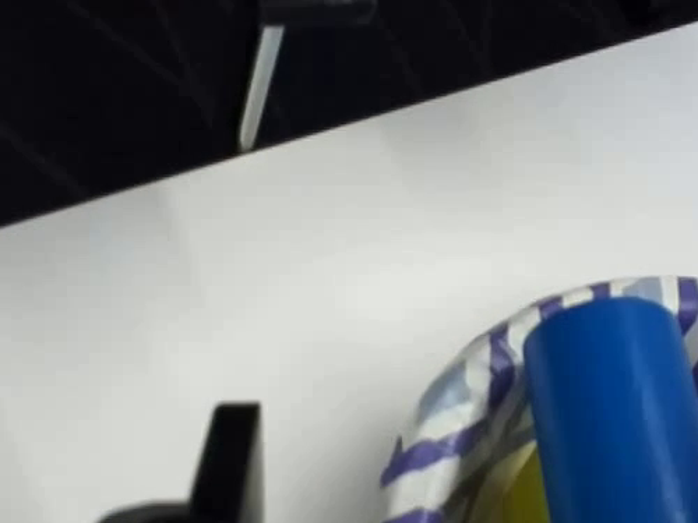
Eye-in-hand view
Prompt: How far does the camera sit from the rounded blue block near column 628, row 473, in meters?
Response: 0.170

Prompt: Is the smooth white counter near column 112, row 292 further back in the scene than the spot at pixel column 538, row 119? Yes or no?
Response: No.

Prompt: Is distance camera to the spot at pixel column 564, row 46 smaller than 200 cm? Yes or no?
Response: Yes.

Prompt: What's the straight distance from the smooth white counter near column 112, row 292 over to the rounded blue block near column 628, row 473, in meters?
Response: 0.117

